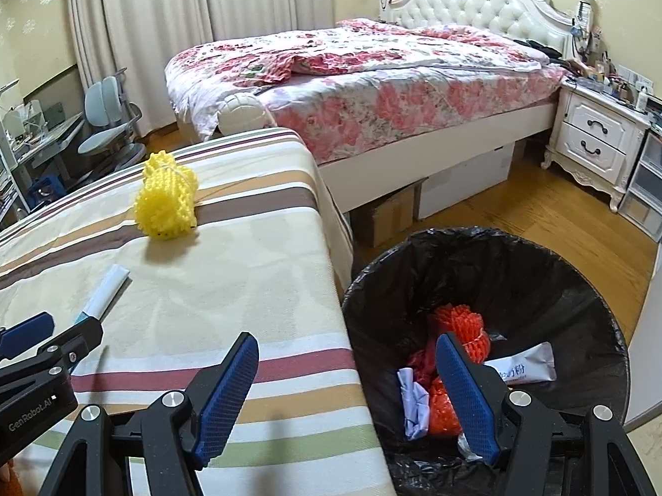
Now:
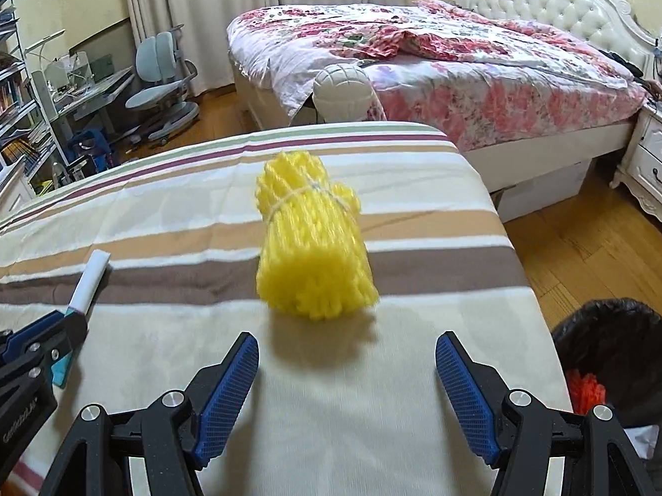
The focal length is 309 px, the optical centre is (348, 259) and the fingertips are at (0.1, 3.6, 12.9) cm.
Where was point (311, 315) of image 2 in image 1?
[159, 231]
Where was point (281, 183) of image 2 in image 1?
[150, 168]
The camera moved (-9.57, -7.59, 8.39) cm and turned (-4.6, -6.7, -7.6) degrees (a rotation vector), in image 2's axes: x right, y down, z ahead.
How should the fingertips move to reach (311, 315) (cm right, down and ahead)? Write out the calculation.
Same point in image 1: (159, 231)
Lens distortion: too large to triangulate
Depth ≈ 12.3 cm
Right of the camera = (x - centre x) * depth / focal length = (311 - 348) * 12.3 / 309 = -1.5 cm
Down from the camera = (y - centre y) * depth / focal length = (315 - 259) * 12.3 / 309 = 2.2 cm
Offset = (right, down, depth) - fingertips = (-1.5, 2.2, 12.3) - (0.1, 3.6, 12.9) = (-1.6, -1.4, -0.6) cm
Between the fingers? maybe
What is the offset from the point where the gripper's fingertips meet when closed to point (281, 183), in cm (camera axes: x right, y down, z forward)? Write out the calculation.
Same point in image 1: (150, 168)
Lens distortion: too large to triangulate
Depth ≈ 13.0 cm
Right of the camera = (x - centre x) * depth / focal length = (281 - 348) * 13.0 / 309 = -2.8 cm
Down from the camera = (y - centre y) * depth / focal length = (183 - 259) * 13.0 / 309 = -3.2 cm
Offset = (right, down, depth) - fingertips = (-2.8, -3.2, 13.0) - (0.1, 3.6, 12.9) = (-2.9, -6.8, 0.1) cm
Between the fingers? no
